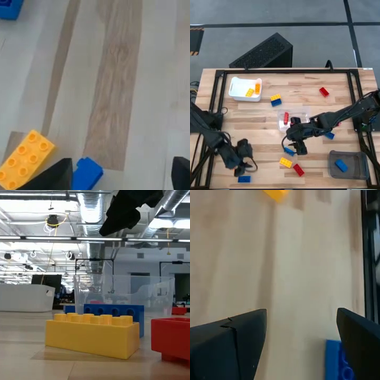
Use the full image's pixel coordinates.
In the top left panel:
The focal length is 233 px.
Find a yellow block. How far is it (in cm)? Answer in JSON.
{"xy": [23, 162], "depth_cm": 23.4}
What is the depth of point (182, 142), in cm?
25.4
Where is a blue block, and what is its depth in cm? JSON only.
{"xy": [84, 178], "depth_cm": 21.5}
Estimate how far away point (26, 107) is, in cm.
27.6
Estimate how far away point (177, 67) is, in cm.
28.4
